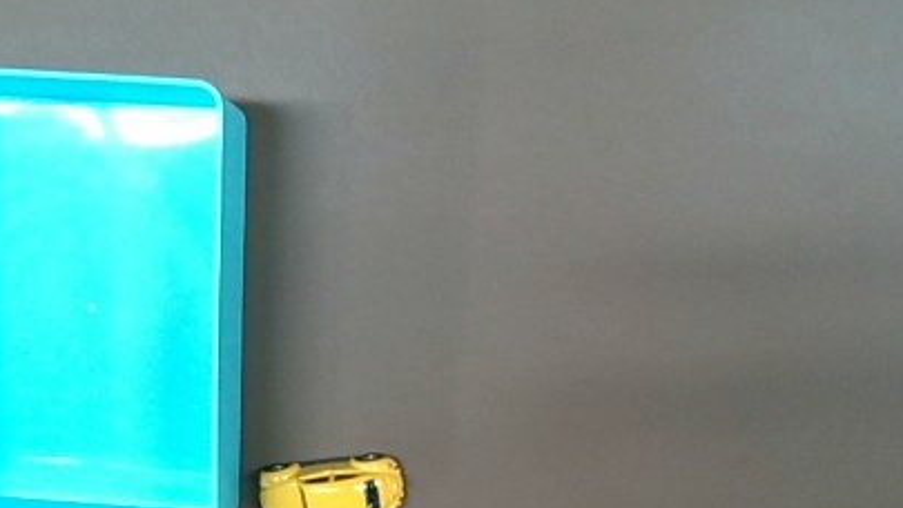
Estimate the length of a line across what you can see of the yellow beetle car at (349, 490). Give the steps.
True size ≈ 10.4 cm
Edge pixels: (262, 500), (404, 484)
Size in pixels = sqrt((404 - 262)^2 + (500 - 484)^2) = 143 px
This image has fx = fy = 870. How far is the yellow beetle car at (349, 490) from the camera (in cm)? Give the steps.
Distance from the camera = focal length * true size / size in pixels = 870 * 10.4 / 143 = 63.3 cm
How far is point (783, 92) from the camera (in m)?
0.59
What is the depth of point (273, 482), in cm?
63.2
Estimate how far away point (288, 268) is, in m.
0.62
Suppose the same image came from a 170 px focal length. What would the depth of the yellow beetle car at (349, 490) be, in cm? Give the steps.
Distance from the camera = focal length * true size / size in pixels = 170 * 10.4 / 143 = 12.4 cm
